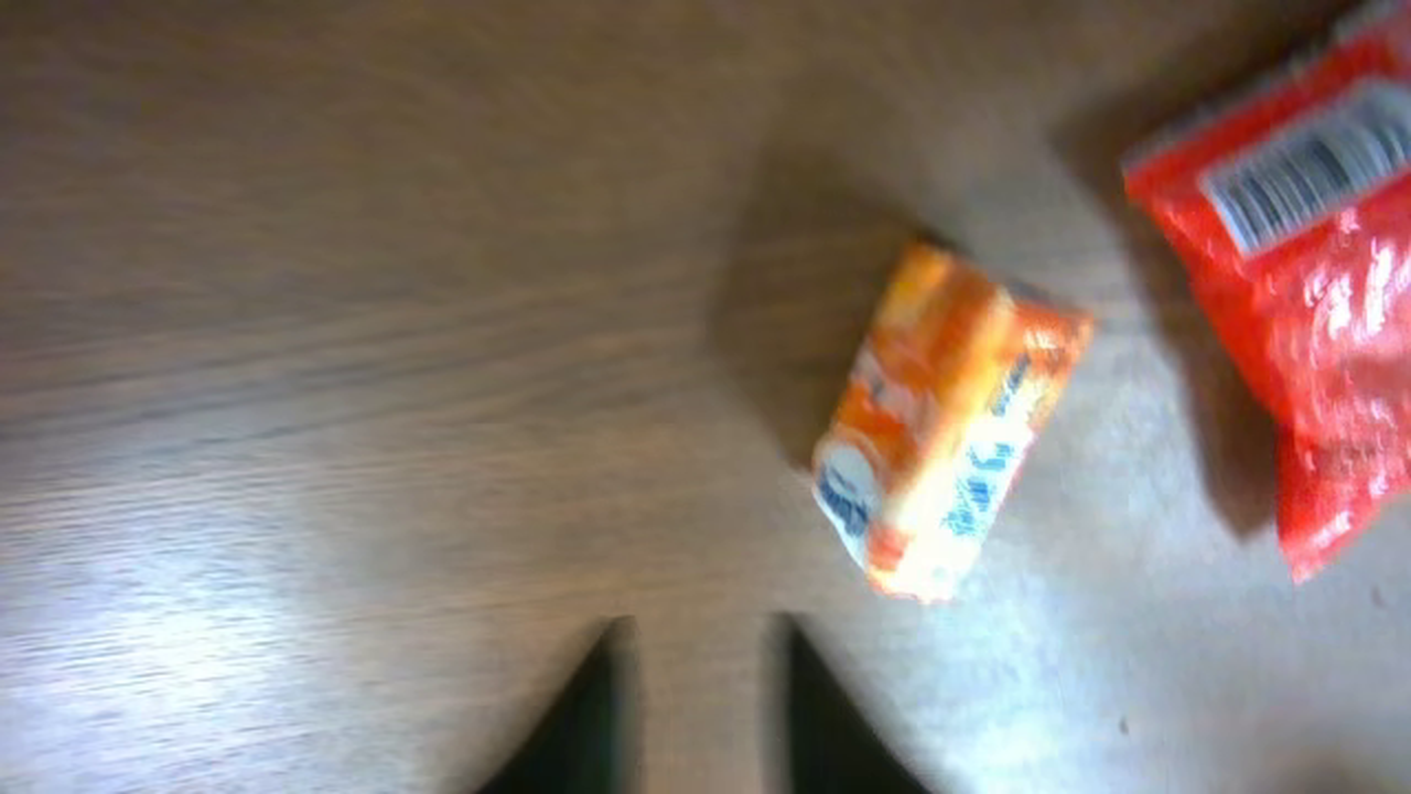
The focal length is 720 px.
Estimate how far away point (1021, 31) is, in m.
0.170
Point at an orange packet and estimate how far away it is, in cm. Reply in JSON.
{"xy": [973, 349], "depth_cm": 14.6}
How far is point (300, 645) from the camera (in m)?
0.211
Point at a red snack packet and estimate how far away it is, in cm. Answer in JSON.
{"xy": [1271, 186], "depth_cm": 16.5}
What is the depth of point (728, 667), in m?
0.238
